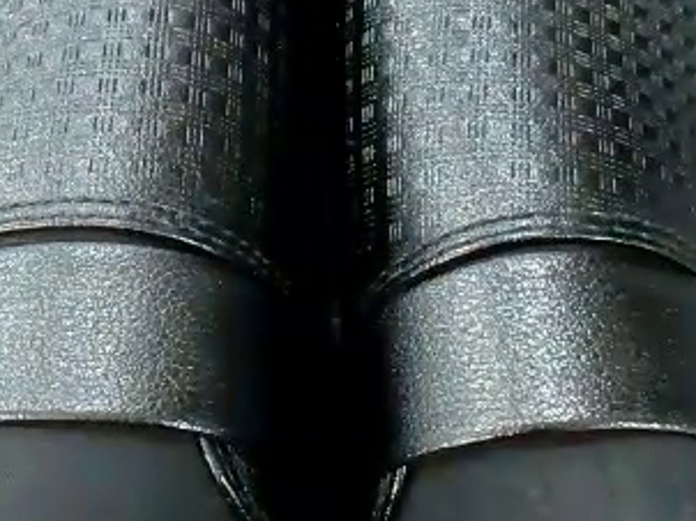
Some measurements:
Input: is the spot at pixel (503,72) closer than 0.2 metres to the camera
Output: yes
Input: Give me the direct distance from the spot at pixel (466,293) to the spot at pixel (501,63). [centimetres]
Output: about 3.5 centimetres
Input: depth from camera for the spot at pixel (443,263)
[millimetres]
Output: about 116 millimetres
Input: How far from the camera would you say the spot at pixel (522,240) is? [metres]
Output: about 0.114 metres
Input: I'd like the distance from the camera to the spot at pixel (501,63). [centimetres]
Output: about 12.0 centimetres
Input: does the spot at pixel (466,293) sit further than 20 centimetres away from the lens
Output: no
